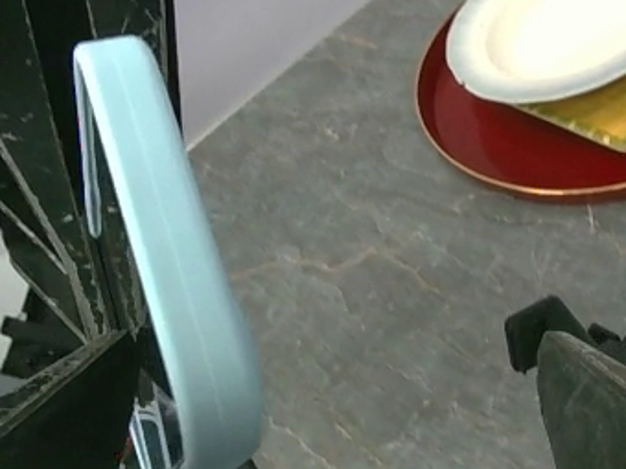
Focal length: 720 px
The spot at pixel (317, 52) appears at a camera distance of 30.5 inches.
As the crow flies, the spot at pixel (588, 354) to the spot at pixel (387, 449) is 14.7 inches.
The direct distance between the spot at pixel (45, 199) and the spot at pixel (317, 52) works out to 24.2 inches.
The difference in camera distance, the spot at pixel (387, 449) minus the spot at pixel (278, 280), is -5.2 inches.
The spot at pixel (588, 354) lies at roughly 4.8 inches from the camera.
